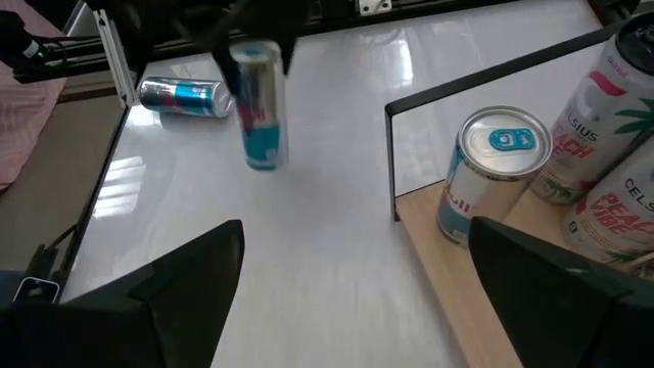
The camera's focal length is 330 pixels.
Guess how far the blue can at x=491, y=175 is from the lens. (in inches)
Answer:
7.6
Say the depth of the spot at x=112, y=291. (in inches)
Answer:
2.4
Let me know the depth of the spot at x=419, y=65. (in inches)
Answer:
18.8
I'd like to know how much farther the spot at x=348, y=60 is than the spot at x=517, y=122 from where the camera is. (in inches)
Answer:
12.1
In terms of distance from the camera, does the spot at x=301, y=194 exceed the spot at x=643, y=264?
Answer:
Yep
